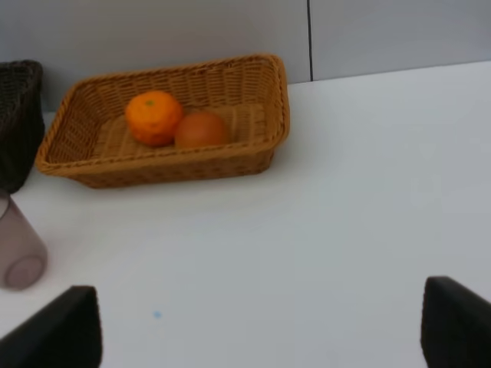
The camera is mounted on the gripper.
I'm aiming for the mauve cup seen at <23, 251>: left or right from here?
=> left
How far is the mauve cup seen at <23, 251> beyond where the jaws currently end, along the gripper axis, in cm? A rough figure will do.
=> 31
